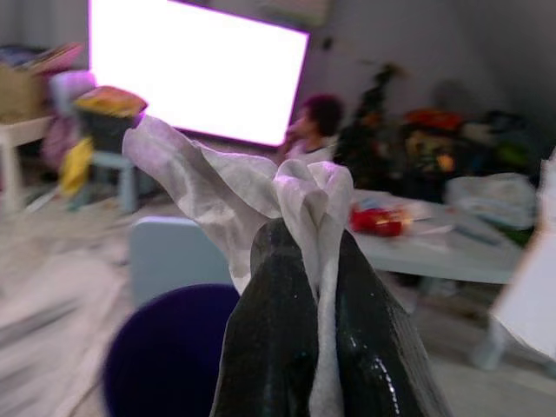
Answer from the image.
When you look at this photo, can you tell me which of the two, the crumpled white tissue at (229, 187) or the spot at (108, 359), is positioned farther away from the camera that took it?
The spot at (108, 359)
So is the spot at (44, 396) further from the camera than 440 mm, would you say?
Yes
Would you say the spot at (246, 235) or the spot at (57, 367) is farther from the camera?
The spot at (57, 367)
